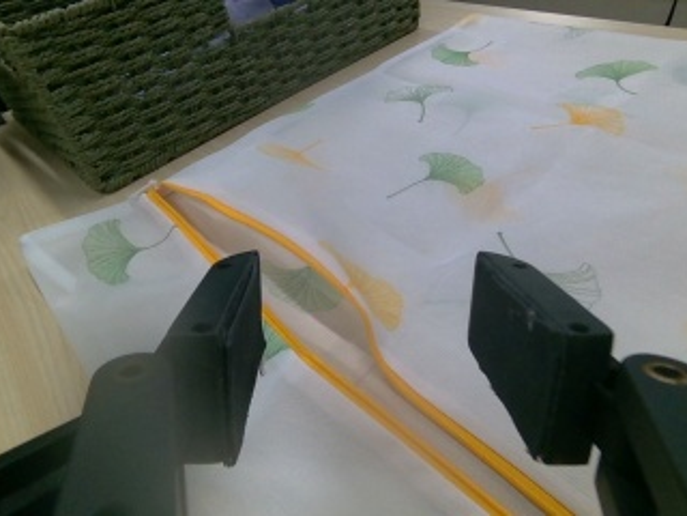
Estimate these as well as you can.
Input: depth from camera for the printed bag at (537, 183)
Output: 29.1 centimetres
Input: Between the spot at (426, 463) and the spot at (65, 280), which is nearer the lens?
Output: the spot at (426, 463)
Input: How far apart, point to point, are the printed bag at (537, 183) and the spot at (361, 209)?
Output: 10.9 centimetres
Input: From where this photo was taken, how far away is the spot at (301, 226)?
Output: 28.3 centimetres
